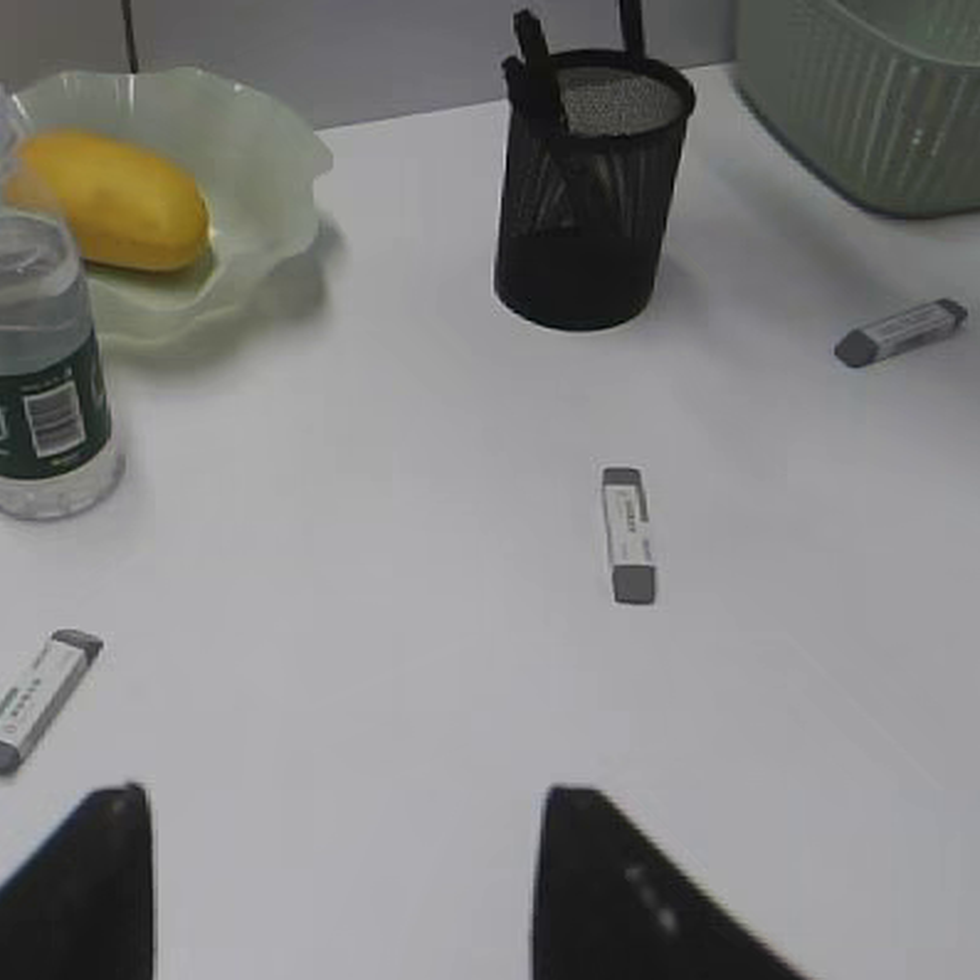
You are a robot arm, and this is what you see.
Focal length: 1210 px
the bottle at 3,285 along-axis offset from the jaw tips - 33 cm
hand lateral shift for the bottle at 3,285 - 11 cm left
